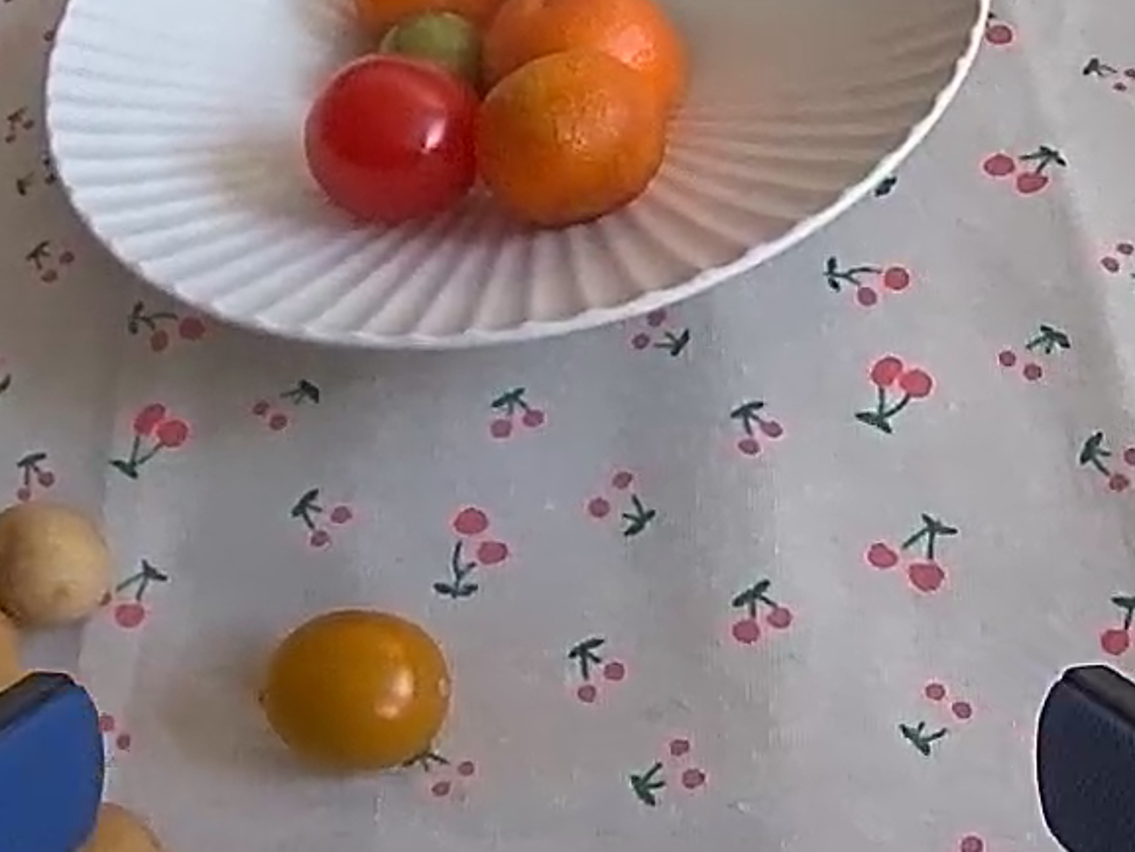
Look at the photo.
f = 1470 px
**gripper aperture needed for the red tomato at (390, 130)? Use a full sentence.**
To grasp the red tomato at (390, 130), the gripper must open about 0.036 metres.

